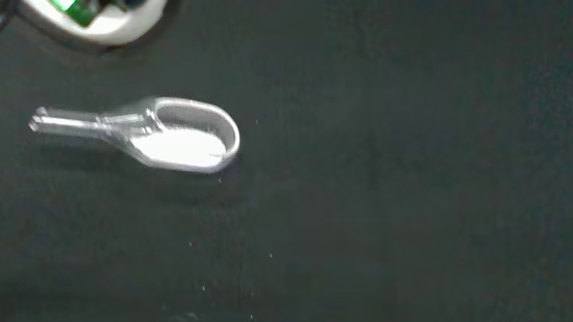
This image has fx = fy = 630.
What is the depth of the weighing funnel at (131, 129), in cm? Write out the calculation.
Physical size ≈ 11.1 cm
Edges: (31, 118), (239, 141)
Size in the image = √((239 − 31)² + (141 − 118)²) = 209 px
Distance from the camera = focal length × physical size ÷ size in the image = 630 × 11.1 ÷ 209 = 33.5 cm
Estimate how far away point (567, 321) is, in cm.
31.7
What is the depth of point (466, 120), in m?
0.375
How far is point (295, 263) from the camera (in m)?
0.314
